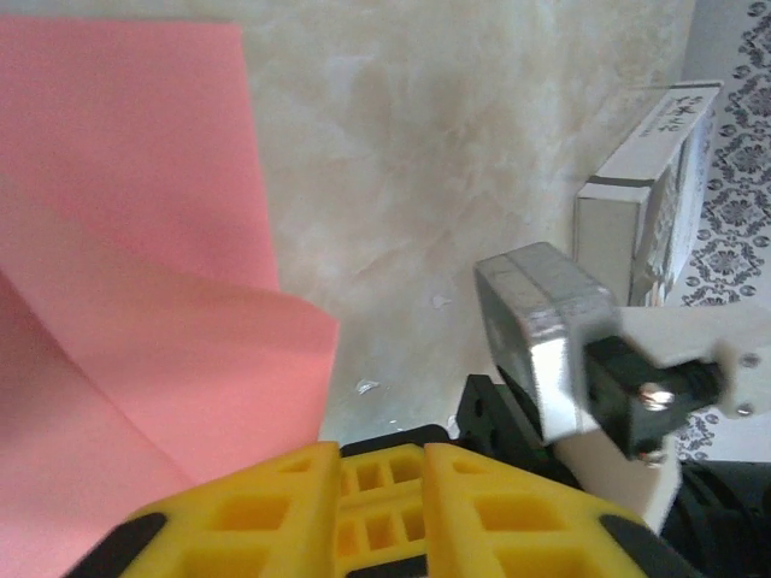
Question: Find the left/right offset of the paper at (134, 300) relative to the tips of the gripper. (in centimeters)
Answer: 5.5 centimeters left, more or less.

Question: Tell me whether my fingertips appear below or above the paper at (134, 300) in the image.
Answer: In the image, the fingertips are below the paper at (134, 300).

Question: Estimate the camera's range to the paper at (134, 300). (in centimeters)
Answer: Depth: 10.5 centimeters.

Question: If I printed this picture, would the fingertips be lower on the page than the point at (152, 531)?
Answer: No.

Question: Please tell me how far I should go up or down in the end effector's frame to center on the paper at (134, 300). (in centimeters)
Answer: The paper at (134, 300) is 2.4 centimeters up.

